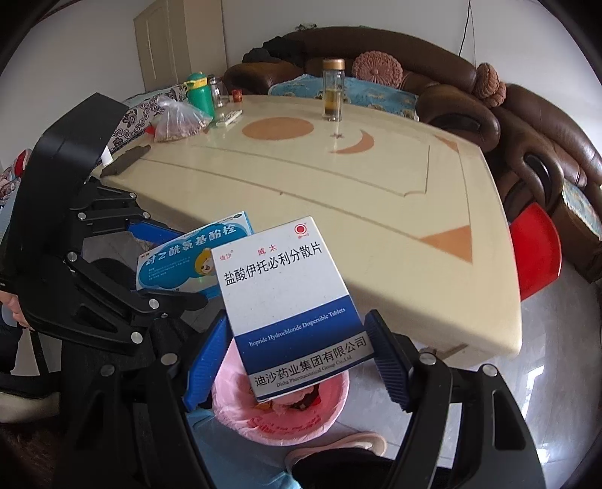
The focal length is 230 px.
Question: the depth at the green bottle at [199, 94]? Reply in plain English.
Answer: It's 57.7 cm away.

Question: is the surface at [397, 128] closer than 100 cm to the camera
Answer: Yes

Question: Which is farther from the spot the photo was taken from, the surface at [223, 209] or the white-and-blue tablet box at [286, 293]? Reply in plain English.
Answer: The surface at [223, 209] is the more distant one.

Question: Could you estimate how much farther the surface at [203, 95] is from the camera than the surface at [478, 330]? Reply in plain English.
Answer: 36.4 cm farther.

Question: how much behind the surface at [394, 133] is the surface at [447, 92]
Reply in plain English.
Answer: By about 20.7 cm.

